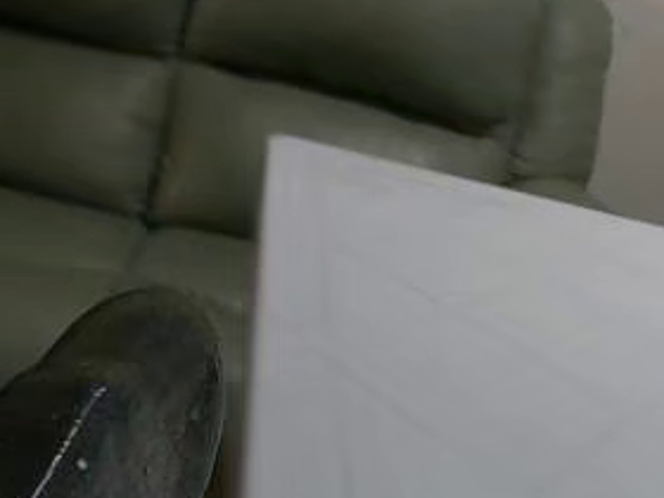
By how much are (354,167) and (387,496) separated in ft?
1.36

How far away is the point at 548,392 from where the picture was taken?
0.42m

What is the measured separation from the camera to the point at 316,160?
68.8 cm

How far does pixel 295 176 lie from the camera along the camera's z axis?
2.119 ft

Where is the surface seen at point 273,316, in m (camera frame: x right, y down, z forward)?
(-0.024, 0.029, 0.424)

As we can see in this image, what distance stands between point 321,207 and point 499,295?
0.433ft

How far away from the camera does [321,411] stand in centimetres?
35.3

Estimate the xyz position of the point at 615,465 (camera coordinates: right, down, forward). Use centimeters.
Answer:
(11.1, 8.5, 36.5)

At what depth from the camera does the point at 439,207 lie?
2.191 feet

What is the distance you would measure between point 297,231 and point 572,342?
0.16 meters

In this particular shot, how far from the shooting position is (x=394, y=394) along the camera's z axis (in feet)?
1.25

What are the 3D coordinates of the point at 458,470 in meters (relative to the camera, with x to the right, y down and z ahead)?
(0.045, 0.078, 0.334)

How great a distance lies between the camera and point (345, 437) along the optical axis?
1.111ft

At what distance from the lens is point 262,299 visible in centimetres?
43.9

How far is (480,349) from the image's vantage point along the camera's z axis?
445 mm
